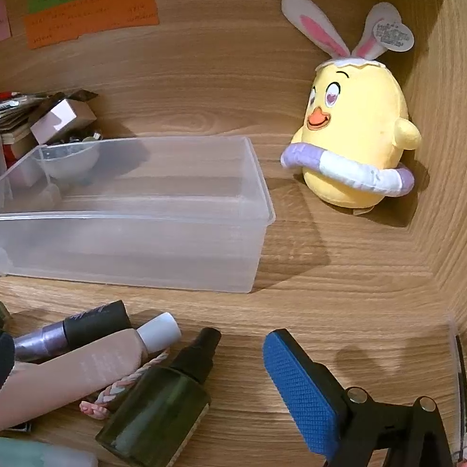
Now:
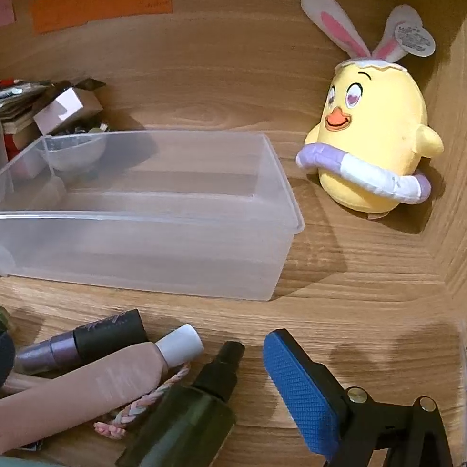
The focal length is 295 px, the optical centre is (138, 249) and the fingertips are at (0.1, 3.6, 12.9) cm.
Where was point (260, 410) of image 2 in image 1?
[238, 395]
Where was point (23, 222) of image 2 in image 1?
[18, 223]
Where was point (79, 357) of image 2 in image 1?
[68, 345]
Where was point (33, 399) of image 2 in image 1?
[22, 383]
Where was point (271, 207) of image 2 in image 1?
[250, 205]
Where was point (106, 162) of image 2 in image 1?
[99, 170]
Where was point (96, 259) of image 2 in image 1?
[86, 258]
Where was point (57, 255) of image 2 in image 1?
[50, 255]
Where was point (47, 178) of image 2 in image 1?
[43, 186]
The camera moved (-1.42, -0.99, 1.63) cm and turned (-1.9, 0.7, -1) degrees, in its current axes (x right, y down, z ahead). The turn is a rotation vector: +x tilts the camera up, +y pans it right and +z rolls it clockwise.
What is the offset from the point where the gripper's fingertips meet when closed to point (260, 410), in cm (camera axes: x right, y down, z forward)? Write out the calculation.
Match in image 1: (238, 395)
Lens distortion: too large to triangulate
Estimated depth ~ 14.6 cm
Right of the camera ~ 7.3 cm
Down from the camera ~ 9.6 cm
From the fingertips = (right, down, depth) - fingertips = (7.3, 9.6, 14.6) - (0.1, 3.6, 12.9) = (7.2, 6.0, 1.7) cm
Between the fingers? no
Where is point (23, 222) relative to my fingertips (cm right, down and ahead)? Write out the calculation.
Match in image 1: (18, 223)
Lens distortion: small
Corrected for the turn = (18, 223) rotated by (1.9, -0.7, 1) degrees = (14, 211)
Disparity in y = 211 - 222 = -11 px
Pixels from centre = 211 - 249 = -38 px
Depth = (focal length * move down - pixels from centre * move ahead) / disparity = (295 * (-0.99) - (-38) * 1.63) / (-11) = (-292.05 - (-61.94)) / (-11) = -230.11 / (-11) = 20.9 cm
Right of the camera ~ -8.6 cm
Down from the camera ~ -2.1 cm
From the fingertips = (right, down, depth) - fingertips = (-8.6, -2.1, 20.9) - (0.1, 3.6, 12.9) = (-8.7, -5.7, 8.0) cm
Between the fingers? no
